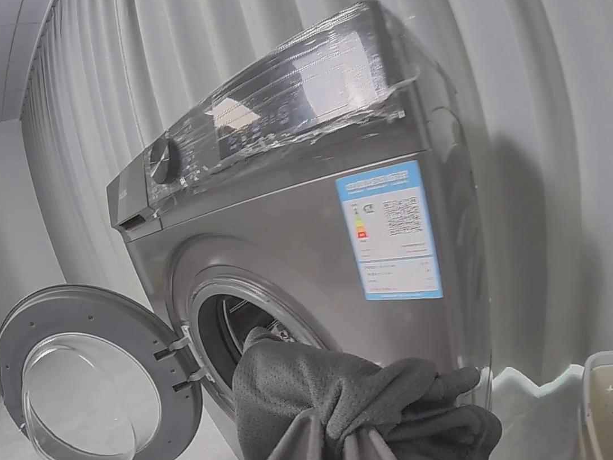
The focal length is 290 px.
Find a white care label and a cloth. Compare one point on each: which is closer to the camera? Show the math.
White care label: at (383, 203), depth ≈ 22.1 cm
Cloth: at (289, 389), depth ≈ 9.1 cm
Depths: 9.1 < 22.1
Closer: cloth
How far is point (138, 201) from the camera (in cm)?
41.0
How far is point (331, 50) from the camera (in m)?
0.192
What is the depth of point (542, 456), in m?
0.528
